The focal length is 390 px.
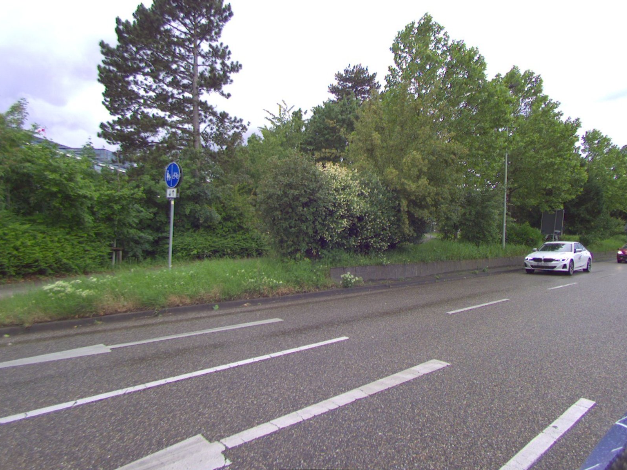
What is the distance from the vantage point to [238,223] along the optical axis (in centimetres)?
1976

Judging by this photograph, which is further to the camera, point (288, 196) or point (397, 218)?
point (397, 218)

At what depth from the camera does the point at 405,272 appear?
13522 mm

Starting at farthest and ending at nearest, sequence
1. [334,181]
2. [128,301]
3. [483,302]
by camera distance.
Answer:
[334,181] → [483,302] → [128,301]

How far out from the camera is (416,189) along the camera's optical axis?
521 inches

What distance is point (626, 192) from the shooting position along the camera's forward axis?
1337 inches

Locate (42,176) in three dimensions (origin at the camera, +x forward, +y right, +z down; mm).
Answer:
(11730, -8131, -1701)

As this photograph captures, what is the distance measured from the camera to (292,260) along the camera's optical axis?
10.9 metres

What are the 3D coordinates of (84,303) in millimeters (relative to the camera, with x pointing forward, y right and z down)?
(6715, -3939, 1126)

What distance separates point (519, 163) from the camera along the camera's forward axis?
24.7 metres

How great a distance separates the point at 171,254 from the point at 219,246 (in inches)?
90.4

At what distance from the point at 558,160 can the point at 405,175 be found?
500 inches

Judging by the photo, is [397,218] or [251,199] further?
[397,218]

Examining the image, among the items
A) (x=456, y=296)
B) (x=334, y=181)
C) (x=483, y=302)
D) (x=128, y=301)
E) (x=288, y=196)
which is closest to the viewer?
(x=128, y=301)

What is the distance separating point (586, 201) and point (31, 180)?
115 feet

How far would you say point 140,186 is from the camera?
17.1 m

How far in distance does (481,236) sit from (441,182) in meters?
6.09

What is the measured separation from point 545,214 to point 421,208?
17205mm

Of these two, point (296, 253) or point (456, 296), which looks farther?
point (296, 253)

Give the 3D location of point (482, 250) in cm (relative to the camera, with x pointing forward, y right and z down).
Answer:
(1759, 766, 69)

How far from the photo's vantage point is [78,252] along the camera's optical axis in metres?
12.7

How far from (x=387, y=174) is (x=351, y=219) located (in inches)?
90.1

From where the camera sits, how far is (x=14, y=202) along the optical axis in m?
11.9
